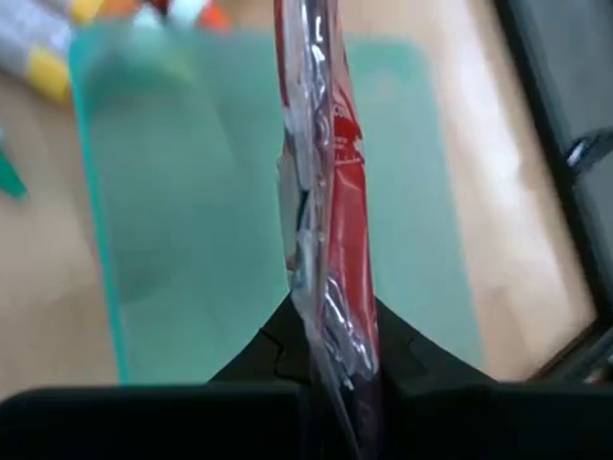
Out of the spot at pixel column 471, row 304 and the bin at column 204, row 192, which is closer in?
The bin at column 204, row 192
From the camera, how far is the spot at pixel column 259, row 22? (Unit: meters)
0.264 meters
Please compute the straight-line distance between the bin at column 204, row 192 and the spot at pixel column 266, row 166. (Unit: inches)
1.6 inches
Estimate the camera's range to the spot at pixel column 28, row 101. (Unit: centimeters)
19.9 centimeters
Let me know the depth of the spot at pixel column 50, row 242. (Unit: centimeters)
19.7 centimeters
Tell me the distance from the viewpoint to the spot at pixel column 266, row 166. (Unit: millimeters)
252 millimeters
